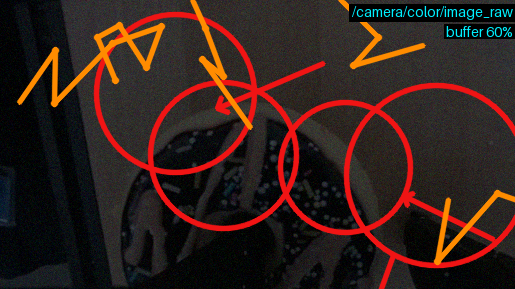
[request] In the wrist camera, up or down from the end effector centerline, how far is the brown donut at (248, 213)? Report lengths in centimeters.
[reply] 1.6 cm up relative to the gripper axis.
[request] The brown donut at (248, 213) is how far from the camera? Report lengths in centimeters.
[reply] Close to 8.2 cm.
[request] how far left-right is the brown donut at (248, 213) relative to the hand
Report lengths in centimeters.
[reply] 2.6 cm left, roughly.
